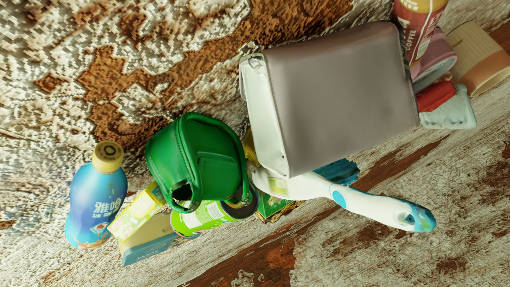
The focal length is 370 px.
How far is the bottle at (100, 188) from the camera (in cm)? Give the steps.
Edges: (116, 142), (76, 247)
True size parallel to the image plane ≈ 14.2 cm
Apparent size = √((116 - 76)² + (247 - 142)²) = 112 px
Depth = focal length · true size / apparent size = 370 · 14.2 / 112 = 46.9 cm
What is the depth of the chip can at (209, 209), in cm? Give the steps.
Edges: (172, 228), (259, 195)
True size parallel to the image plane ≈ 16.0 cm
Apparent size = √((259 - 172)² + (228 - 195)²) = 93 px
Depth = focal length · true size / apparent size = 370 · 16.0 / 93 = 63.7 cm
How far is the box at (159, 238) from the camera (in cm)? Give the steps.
Edges: (122, 264), (200, 233)
True size parallel to the image plane ≈ 16.9 cm
Apparent size = √((200 - 122)² + (264 - 233)²) = 84 px
Depth = focal length · true size / apparent size = 370 · 16.9 / 84 = 74.4 cm
